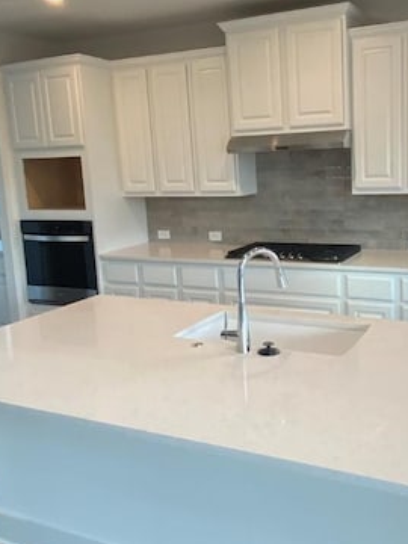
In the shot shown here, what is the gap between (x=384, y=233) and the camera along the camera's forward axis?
4.10 metres

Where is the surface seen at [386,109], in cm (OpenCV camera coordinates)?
(121, -108, 360)

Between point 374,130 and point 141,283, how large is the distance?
214 cm

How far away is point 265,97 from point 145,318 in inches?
80.1

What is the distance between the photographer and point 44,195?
5.20 metres

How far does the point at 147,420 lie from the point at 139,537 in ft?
2.76

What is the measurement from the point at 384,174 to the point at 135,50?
2537 mm

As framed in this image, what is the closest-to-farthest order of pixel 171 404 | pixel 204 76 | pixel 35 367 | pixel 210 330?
1. pixel 171 404
2. pixel 35 367
3. pixel 210 330
4. pixel 204 76

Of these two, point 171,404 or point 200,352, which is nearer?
point 171,404

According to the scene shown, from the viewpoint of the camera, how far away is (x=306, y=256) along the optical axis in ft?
13.0

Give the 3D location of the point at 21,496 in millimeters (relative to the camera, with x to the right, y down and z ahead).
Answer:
(-738, 930, 2573)

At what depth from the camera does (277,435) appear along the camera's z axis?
4.82 ft

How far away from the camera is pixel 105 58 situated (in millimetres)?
5156

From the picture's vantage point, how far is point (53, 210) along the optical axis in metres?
4.90

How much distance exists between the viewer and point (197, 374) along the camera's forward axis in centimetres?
197

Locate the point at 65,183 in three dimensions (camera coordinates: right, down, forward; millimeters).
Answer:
(-1189, -801, 5255)

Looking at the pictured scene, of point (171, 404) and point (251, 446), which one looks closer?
point (251, 446)

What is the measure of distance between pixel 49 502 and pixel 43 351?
65 cm

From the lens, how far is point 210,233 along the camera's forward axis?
4945 millimetres

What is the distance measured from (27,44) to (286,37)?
2.45 metres

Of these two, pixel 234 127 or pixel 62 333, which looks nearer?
pixel 62 333

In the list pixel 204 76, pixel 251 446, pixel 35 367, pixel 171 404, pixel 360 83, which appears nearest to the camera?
pixel 251 446

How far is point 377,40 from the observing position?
3542 millimetres
